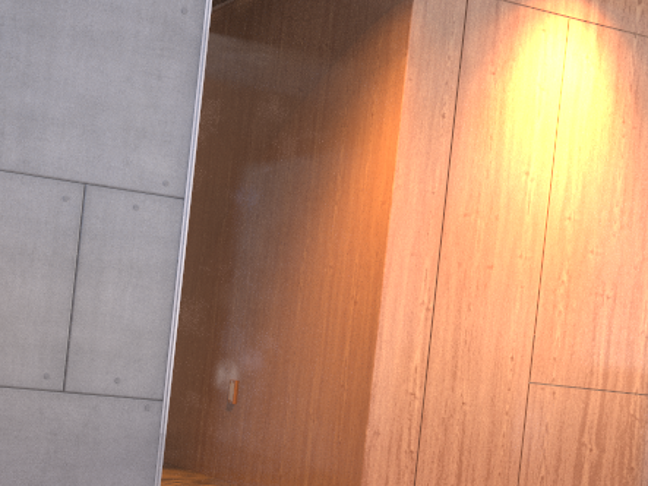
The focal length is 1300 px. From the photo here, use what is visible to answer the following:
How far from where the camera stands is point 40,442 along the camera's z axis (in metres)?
4.18

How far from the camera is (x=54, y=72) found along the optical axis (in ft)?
13.9

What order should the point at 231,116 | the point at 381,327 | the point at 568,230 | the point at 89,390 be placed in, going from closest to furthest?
the point at 89,390, the point at 381,327, the point at 568,230, the point at 231,116

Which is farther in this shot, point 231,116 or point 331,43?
point 231,116

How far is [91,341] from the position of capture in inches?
168

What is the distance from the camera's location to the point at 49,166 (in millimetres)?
4225

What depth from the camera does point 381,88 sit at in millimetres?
5634

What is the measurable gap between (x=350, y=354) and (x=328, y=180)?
85cm

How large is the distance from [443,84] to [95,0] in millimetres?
1772

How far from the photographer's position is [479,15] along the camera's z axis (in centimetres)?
566

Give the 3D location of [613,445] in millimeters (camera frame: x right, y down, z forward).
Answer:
(1315, 926, 5975)

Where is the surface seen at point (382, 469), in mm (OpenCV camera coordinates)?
(244, 941, 5378)

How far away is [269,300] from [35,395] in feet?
7.31

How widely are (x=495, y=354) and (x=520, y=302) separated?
261mm

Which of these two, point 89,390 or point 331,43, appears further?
point 331,43

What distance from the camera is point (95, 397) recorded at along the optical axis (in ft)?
14.0

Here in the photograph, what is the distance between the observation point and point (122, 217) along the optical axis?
434cm

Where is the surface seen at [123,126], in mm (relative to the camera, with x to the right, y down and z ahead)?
(-674, -390, 4357)

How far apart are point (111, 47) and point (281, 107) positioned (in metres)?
2.17

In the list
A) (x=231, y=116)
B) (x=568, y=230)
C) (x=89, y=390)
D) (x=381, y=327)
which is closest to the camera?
(x=89, y=390)

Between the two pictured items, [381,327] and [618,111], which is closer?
[381,327]

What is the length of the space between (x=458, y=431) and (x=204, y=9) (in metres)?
2.16

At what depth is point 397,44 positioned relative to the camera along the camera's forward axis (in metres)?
5.57
